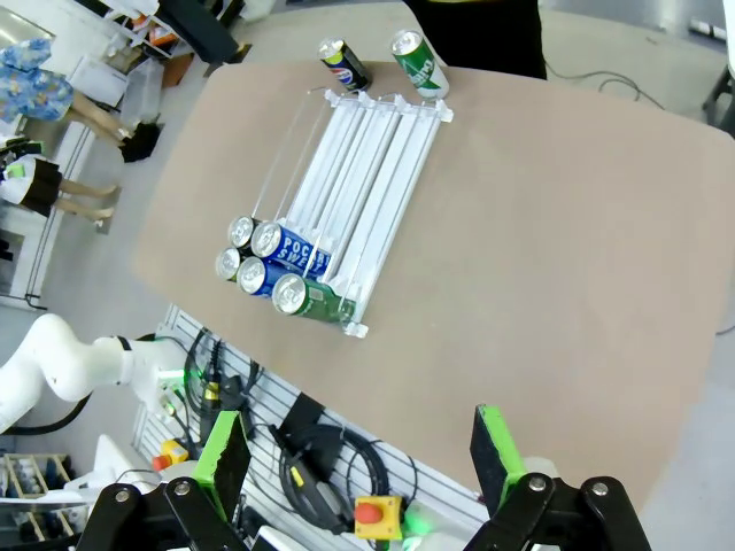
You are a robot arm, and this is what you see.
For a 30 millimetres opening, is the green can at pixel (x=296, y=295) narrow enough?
nope
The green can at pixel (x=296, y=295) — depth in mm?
roughly 512 millimetres
